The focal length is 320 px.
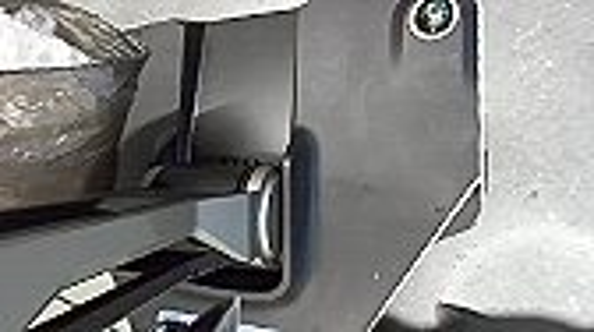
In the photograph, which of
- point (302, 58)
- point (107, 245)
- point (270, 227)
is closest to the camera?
point (107, 245)

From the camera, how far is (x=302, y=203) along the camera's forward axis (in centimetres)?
39.6

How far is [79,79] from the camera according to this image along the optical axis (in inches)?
11.08

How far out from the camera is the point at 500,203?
1.995 ft

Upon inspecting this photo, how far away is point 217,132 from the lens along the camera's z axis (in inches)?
19.56

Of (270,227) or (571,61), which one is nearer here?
(270,227)

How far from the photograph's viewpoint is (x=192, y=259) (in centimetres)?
27.6

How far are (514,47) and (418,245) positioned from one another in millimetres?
454

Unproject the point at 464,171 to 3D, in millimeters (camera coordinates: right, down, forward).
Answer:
(189, 6, 359)

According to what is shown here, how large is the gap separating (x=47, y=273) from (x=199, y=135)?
1.185 ft

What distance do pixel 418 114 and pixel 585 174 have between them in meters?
0.418

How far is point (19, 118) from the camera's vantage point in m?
0.265

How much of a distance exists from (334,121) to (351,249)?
16.0cm

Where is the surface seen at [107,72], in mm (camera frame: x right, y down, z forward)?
(-175, -87, 296)

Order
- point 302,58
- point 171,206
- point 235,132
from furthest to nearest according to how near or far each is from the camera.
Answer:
point 235,132
point 302,58
point 171,206

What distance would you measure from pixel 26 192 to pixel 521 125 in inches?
28.90

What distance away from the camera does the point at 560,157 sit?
0.575 metres

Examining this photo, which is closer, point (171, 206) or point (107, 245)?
point (107, 245)

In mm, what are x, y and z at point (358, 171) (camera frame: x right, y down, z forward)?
(77, 7, 393)

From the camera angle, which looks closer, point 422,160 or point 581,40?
point 422,160

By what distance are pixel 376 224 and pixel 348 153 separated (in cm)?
9.2

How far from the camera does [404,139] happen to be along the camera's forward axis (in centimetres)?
38.3

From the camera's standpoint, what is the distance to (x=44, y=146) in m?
0.292
